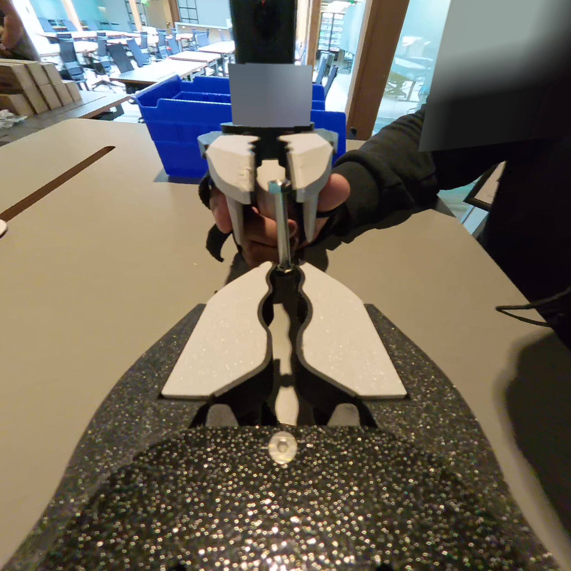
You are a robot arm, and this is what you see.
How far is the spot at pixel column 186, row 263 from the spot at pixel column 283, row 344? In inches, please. about 5.5in
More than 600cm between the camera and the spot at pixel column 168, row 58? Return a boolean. false
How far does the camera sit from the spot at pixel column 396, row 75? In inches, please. about 131.5in
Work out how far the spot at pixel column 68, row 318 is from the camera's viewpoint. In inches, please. about 7.8in
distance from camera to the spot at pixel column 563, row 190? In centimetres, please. about 21.8cm
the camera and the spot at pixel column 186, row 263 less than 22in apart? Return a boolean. true
